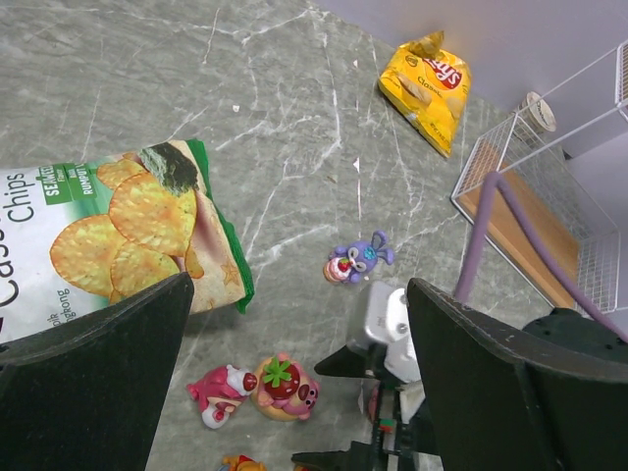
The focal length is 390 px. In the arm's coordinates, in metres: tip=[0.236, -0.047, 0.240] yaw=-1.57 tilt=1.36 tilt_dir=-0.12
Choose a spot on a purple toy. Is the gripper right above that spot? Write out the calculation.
Purple toy: at (349, 262)
Spot straight below the gripper: (171, 357)
Offset right in the image ≈ 0.164 m
Offset up in the image ≈ 0.112 m
Image right, in the arm's axes = (cos(yaw), sin(yaw)) = (cos(-1.57), sin(-1.57)) = (0.001, -1.000)
Image up, in the arm's axes = (-sin(yaw), cos(yaw)) = (1.000, 0.001)
Move = offset right × image right + offset up × image up = 0.164 × (0.001, -1.000) + 0.112 × (1.000, 0.001) = (0.112, -0.164) m
Goal = tip + move = (0.236, -0.047) + (0.112, -0.164) = (0.348, -0.211) m
Distance to move = √(0.112² + (-0.164)²) = 0.199 m
Lined up (within 0.02 m)? 0.199 ≥ 0.02, so no
